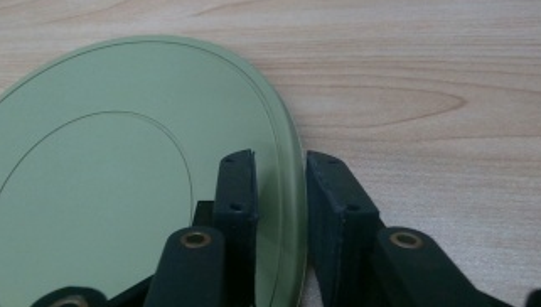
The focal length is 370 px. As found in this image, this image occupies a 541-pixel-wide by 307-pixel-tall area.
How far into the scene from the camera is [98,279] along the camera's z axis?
0.385 feet

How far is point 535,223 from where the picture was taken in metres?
0.112

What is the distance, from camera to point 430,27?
144mm

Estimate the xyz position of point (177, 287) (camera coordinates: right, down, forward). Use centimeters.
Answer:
(-1.4, 2.1, 5.5)

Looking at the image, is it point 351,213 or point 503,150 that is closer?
point 351,213

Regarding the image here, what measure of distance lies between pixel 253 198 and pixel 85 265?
0.260 feet

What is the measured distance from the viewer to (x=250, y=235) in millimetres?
73

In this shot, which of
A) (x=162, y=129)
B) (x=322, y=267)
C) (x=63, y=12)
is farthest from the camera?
(x=63, y=12)

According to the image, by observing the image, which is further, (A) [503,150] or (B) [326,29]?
(B) [326,29]

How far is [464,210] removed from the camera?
116mm

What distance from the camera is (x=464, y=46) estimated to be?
0.454 ft

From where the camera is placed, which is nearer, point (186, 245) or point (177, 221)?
point (186, 245)

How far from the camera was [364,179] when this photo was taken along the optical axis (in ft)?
0.408

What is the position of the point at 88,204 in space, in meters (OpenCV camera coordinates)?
(-0.067, 0.019, 0.130)

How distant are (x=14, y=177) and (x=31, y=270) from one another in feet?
0.131

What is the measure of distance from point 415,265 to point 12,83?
0.618 feet

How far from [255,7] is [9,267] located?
141mm

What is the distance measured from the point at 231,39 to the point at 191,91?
0.103 ft

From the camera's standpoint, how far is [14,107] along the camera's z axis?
0.508ft

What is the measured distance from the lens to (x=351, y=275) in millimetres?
77

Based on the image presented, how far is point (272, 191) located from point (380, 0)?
10.0 centimetres

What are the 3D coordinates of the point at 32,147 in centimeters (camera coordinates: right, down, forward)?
(-9.8, -0.2, 14.4)

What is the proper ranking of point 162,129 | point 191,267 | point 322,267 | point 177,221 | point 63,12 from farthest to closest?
point 63,12, point 162,129, point 177,221, point 322,267, point 191,267
